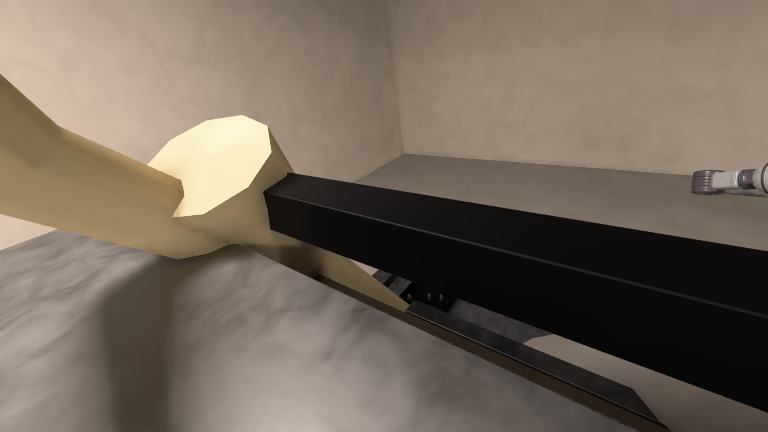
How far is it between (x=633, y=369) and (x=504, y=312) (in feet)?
0.845

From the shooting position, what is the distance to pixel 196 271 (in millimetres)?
358

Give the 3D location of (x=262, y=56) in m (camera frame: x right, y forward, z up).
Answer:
(-1.442, 3.699, 1.893)

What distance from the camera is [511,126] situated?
15.746 feet

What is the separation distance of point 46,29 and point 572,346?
12.447ft

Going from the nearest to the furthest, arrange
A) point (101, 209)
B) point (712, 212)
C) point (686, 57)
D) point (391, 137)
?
point (101, 209), point (712, 212), point (686, 57), point (391, 137)

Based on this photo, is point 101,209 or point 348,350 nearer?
point 348,350

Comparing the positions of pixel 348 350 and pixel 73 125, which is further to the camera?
pixel 73 125

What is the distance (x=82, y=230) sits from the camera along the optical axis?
31.7cm

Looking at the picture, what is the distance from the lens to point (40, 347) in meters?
0.284

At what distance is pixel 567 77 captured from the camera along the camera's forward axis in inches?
160.91

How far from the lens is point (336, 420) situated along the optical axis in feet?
0.612

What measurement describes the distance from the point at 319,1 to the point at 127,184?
4807 mm

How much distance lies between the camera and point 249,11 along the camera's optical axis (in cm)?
349.3

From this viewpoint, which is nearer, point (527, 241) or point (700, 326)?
point (700, 326)

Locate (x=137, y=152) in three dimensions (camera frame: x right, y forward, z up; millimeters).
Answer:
(-2323, 2939, 599)

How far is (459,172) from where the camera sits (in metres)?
4.984

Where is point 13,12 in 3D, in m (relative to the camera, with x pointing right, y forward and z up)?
(-2.658, 2.237, 1.460)

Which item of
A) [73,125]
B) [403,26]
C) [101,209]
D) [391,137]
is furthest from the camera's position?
[391,137]

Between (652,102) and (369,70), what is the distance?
3.852 m

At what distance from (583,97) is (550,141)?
689 millimetres

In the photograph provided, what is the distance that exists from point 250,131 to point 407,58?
558.1 centimetres

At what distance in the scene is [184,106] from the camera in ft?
10.397
